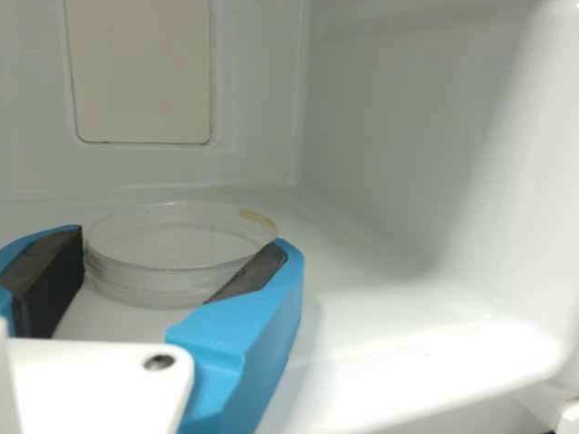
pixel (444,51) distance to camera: 7.5 in
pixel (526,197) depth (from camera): 6.2 in
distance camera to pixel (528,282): 6.3 in
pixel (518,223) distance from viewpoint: 6.4 in
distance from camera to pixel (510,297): 6.6 in
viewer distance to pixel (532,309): 6.2 in
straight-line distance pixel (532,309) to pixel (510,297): 0.4 in
